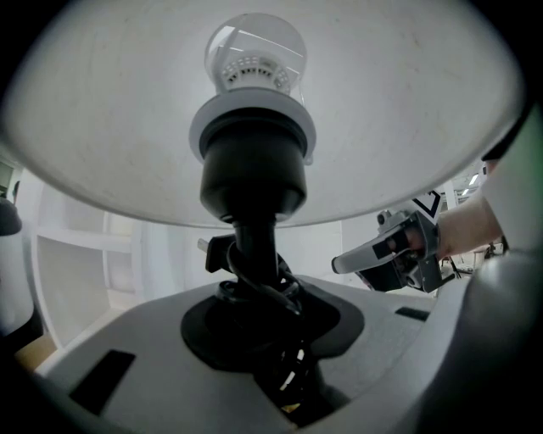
Seen from the camera, of the point at x=201, y=262 and the point at x=293, y=254 the further one is the point at x=293, y=254.
The camera is separated from the point at x=343, y=238 by 61 centimetres.
Looking through the camera, the point at x=366, y=224 is about 51 centimetres away.
From the look of it, the point at x=360, y=264 is 14 centimetres from the camera.
The Euclidean distance from the point at x=201, y=262 to the point at x=360, y=264 measures 40 centimetres.
The distance from the camera to the point at x=385, y=260 is 13 centimetres.
